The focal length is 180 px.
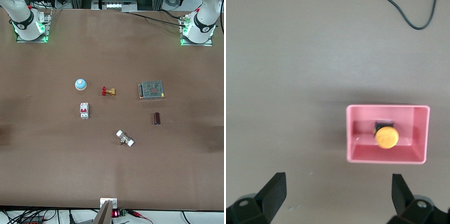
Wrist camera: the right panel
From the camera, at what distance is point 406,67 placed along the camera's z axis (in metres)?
0.360

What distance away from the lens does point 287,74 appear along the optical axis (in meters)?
0.400

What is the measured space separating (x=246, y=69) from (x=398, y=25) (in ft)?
1.099

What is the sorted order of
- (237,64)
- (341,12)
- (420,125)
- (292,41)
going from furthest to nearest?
(237,64) → (292,41) → (341,12) → (420,125)

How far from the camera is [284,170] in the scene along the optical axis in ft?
1.451

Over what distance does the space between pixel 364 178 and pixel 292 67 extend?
0.972ft

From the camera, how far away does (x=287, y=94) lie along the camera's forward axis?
16.06 inches

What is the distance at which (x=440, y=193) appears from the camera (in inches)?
15.56

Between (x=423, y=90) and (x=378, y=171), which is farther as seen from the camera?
(x=378, y=171)

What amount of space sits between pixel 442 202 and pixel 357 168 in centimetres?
21.2

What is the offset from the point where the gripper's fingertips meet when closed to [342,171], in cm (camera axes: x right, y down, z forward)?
(0.8, 7.9, 25.8)

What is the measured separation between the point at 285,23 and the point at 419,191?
0.475 metres

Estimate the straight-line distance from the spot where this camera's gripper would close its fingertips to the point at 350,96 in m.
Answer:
0.244

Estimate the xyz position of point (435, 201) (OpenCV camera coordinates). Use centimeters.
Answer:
(22.7, 21.0, 40.1)

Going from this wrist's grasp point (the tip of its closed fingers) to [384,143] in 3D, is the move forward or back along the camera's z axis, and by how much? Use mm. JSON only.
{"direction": "forward", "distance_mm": 146}

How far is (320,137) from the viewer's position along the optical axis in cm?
41.5

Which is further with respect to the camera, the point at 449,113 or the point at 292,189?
the point at 292,189

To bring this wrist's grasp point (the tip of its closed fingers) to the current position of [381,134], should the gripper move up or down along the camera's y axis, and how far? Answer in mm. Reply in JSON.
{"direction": "up", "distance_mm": 22}

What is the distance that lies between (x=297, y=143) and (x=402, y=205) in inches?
13.34

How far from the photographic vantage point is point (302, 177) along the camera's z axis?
0.439m

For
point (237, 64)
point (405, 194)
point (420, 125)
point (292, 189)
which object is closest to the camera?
point (405, 194)

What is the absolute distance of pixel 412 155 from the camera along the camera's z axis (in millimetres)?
347

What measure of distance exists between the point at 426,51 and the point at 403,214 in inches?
13.47

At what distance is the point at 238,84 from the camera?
0.420 m

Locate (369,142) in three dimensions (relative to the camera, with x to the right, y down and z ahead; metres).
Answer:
(0.070, 0.068, 0.397)

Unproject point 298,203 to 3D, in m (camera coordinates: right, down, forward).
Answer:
(-0.098, 0.228, 0.453)

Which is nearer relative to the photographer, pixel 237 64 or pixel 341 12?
pixel 341 12
